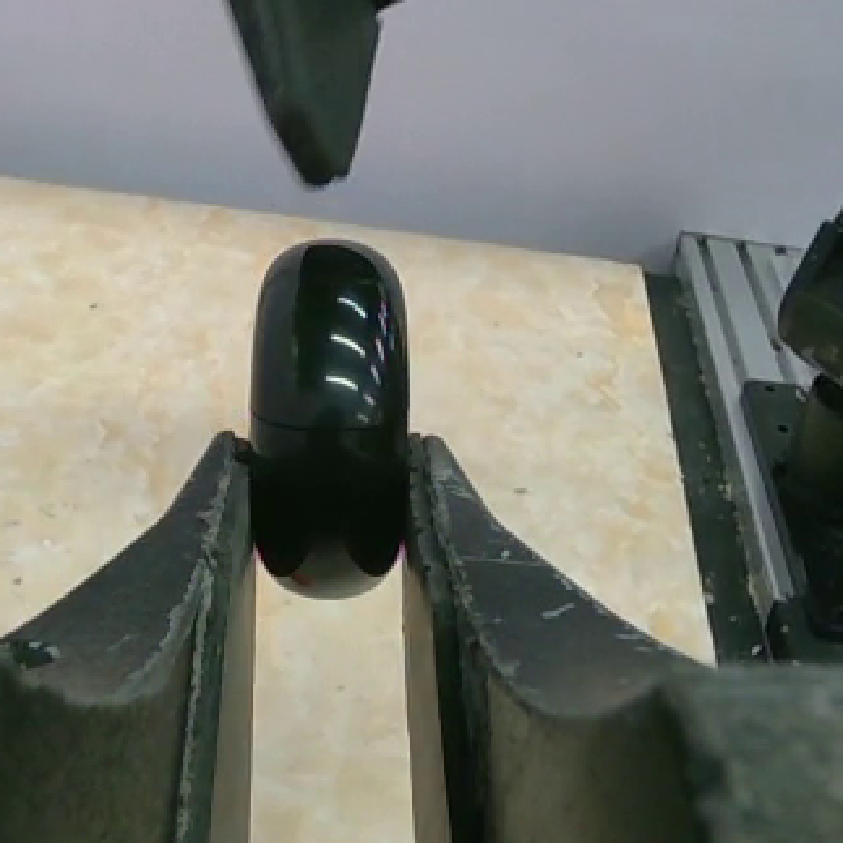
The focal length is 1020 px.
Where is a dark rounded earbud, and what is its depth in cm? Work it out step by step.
Position in the image: (330, 335)
Opposite edges: (330, 241), (330, 596)
Apparent span = 596 - 241 = 355 px
Real span: about 4.8 cm
Depth = focal length * real span / apparent span = 1020 * 4.8 / 355 = 13.8 cm
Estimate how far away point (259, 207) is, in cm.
84.3
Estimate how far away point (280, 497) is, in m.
0.126
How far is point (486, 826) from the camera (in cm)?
7.5
